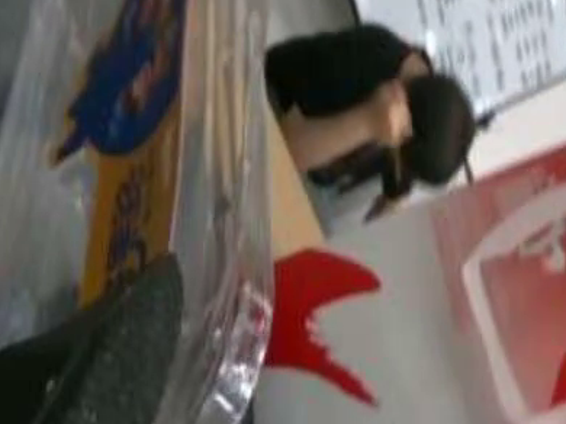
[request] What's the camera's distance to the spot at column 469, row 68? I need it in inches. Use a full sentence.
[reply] The camera is separated from the spot at column 469, row 68 by 116.1 inches.
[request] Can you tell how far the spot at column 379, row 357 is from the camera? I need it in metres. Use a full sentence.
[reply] In camera coordinates, the spot at column 379, row 357 has a depth of 0.425 metres.
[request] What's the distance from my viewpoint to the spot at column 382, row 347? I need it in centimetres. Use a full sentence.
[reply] The spot at column 382, row 347 is at a depth of 42.9 centimetres.
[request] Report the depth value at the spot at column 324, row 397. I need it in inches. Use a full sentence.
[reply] The spot at column 324, row 397 sits 17.0 inches from the camera.
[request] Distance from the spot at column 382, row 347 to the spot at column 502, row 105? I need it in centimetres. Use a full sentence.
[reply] Measured in 3D, the distance from the spot at column 502, row 105 to the spot at column 382, row 347 is 283.4 centimetres.
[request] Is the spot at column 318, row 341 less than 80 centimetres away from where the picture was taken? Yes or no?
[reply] Yes
